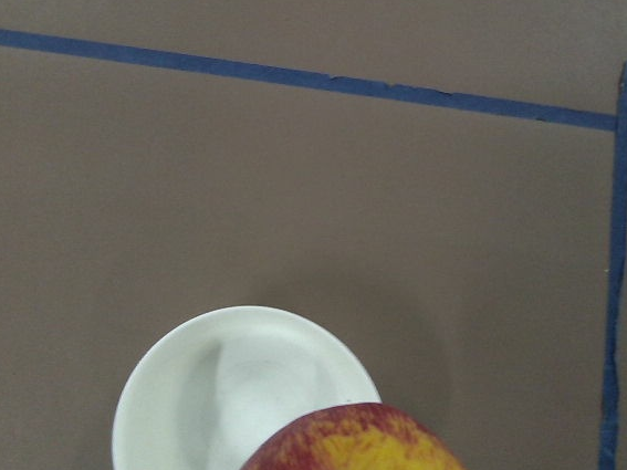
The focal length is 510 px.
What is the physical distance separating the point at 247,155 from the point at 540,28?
0.182 meters

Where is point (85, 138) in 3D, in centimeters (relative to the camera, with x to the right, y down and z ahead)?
(-12.5, -5.3, 28.3)

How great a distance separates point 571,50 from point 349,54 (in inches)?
4.94

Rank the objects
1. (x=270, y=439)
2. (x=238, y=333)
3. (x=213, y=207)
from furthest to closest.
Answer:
(x=213, y=207)
(x=238, y=333)
(x=270, y=439)

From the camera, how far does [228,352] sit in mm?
264

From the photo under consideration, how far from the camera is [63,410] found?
26.6 cm

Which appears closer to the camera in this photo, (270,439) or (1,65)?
(270,439)

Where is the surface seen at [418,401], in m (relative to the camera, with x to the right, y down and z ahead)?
(0.055, 0.087, 0.268)

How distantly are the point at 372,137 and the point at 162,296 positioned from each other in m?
0.143

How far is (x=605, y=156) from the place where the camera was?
28.4cm

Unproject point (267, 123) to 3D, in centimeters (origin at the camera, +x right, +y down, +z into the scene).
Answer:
(-2.6, -6.2, 28.5)

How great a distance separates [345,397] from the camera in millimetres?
250

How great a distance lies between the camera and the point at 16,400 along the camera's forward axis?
266mm

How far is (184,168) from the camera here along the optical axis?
282 millimetres

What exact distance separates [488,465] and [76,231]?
0.815 ft

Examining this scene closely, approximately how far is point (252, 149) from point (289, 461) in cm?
18.6

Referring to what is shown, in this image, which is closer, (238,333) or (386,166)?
(238,333)

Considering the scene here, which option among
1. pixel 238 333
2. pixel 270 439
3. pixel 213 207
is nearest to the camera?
pixel 270 439

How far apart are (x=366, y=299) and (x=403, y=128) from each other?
96mm

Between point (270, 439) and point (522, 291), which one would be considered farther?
point (522, 291)

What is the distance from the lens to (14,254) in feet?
0.903

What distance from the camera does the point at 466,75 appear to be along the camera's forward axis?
0.289m

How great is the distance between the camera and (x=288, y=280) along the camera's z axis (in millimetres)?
275
